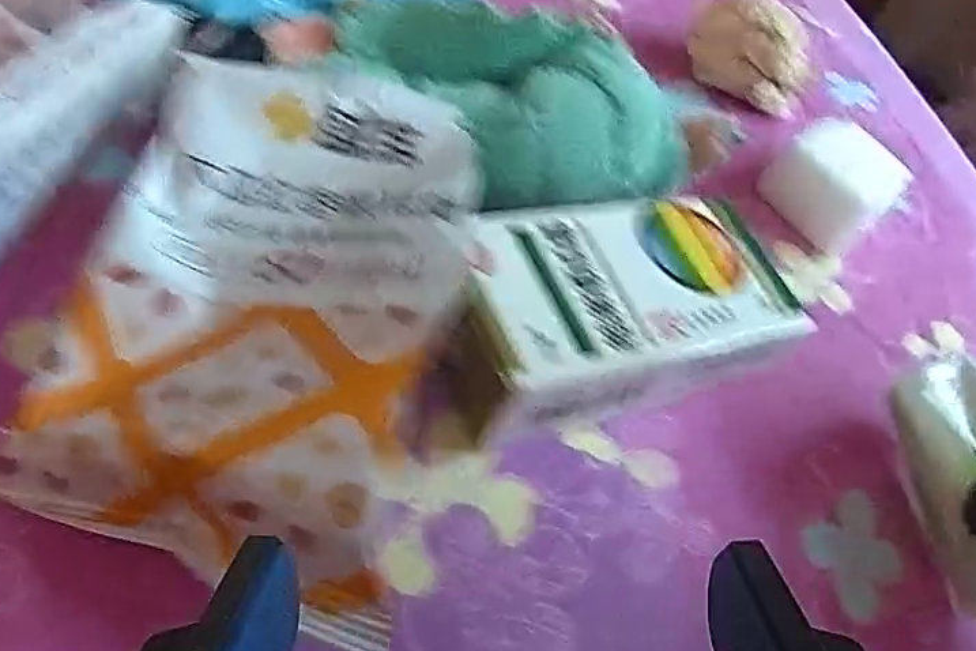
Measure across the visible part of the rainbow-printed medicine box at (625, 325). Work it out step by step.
Actual size ≈ 5.5 cm
Edges: (601, 206), (642, 405)
Size in the image = sqrt((642 - 601)^2 + (405 - 206)^2) = 203 px
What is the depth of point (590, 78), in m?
0.231
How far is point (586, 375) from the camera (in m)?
0.191
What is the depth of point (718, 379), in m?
0.233
